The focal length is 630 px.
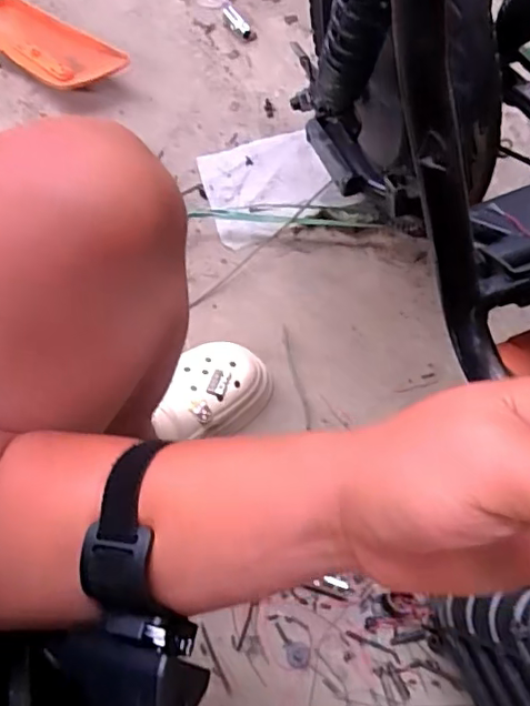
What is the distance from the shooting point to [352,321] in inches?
33.31

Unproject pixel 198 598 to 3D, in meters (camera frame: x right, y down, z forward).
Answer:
(-0.029, 0.107, 0.277)

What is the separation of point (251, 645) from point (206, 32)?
0.920m

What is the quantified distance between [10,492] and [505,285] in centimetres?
38.4

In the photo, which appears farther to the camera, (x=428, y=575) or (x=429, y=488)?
(x=428, y=575)

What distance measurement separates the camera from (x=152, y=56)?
1.072 meters

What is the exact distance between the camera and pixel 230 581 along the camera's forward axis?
0.876 ft

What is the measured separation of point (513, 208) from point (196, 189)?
516mm

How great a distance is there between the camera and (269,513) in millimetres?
252

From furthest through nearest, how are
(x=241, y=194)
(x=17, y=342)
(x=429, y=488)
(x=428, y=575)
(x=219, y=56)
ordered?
(x=219, y=56) → (x=241, y=194) → (x=17, y=342) → (x=428, y=575) → (x=429, y=488)

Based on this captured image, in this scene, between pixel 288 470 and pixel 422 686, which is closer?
pixel 288 470

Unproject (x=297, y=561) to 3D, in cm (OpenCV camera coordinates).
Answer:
(1.3, 8.3, 25.3)

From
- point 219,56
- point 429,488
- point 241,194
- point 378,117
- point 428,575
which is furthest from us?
point 219,56

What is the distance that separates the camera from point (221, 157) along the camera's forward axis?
3.135 ft

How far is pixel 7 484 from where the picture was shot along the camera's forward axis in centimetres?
31.5

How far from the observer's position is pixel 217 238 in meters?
0.909

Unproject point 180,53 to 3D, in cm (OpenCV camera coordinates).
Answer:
(-14.2, -50.4, 105.3)

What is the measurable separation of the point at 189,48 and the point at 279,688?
0.955 metres

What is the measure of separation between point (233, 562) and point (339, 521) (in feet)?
0.178

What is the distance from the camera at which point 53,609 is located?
0.304 m

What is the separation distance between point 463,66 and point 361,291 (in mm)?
353

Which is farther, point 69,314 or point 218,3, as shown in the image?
point 218,3

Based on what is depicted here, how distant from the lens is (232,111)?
0.986 m
